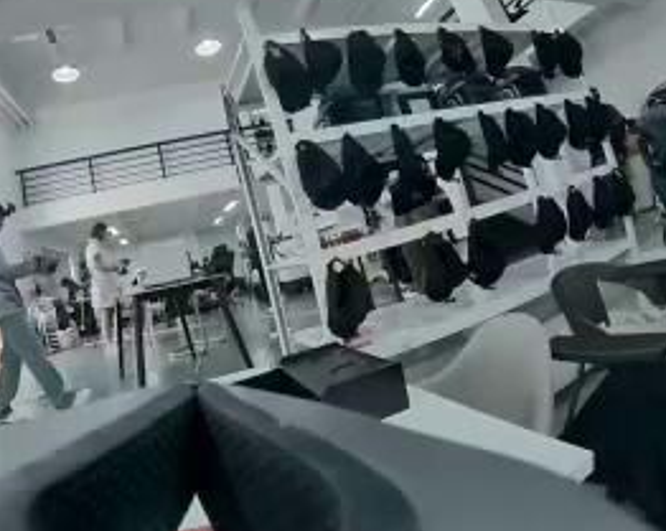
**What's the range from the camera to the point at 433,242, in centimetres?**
144.0 cm

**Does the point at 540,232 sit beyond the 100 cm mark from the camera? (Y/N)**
Y

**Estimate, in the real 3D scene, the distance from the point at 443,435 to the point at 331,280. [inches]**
30.9 in

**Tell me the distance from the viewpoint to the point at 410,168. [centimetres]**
139.5 cm

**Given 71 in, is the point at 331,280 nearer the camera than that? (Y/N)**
Y

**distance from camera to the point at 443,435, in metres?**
0.525 m

